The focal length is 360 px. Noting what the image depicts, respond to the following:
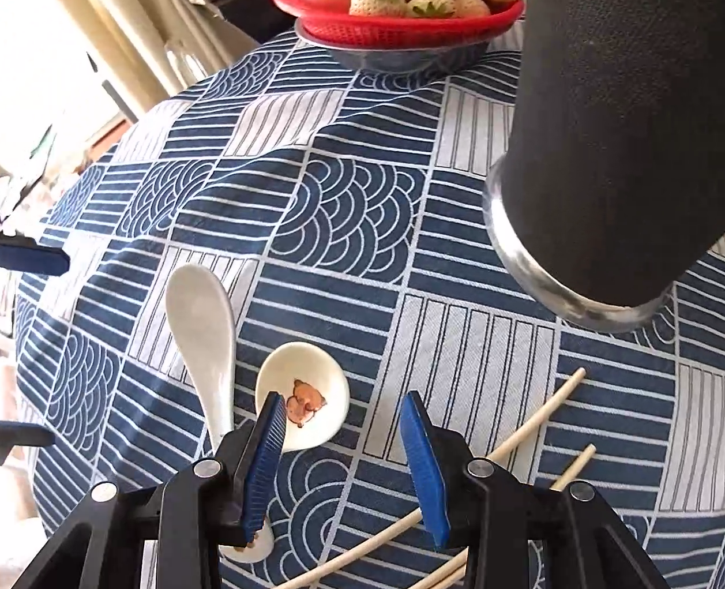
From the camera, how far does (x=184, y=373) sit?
0.161m

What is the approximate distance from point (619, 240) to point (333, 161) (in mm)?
156

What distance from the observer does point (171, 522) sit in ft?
0.173

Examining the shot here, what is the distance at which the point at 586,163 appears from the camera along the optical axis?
0.087 m

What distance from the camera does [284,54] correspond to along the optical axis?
0.892 ft

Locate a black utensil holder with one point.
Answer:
[644, 102]

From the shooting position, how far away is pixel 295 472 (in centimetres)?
13.5

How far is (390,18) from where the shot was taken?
0.152 meters

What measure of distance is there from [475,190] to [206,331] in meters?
0.151

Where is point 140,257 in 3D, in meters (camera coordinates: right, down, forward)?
(-0.142, -0.026, 0.195)

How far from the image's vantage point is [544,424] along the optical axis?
0.414 ft

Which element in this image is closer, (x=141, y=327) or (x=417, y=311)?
(x=417, y=311)

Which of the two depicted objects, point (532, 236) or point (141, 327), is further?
point (141, 327)

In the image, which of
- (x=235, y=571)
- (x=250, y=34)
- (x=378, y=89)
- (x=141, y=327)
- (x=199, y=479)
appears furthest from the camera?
(x=250, y=34)

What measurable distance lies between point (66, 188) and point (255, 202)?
196.6 cm

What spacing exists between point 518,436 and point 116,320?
9.01 inches

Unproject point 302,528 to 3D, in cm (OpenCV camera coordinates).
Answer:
(-2.4, 9.8, 12.5)

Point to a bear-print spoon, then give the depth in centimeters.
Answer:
(202, 319), 15.1 centimeters

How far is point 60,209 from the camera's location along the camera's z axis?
258mm
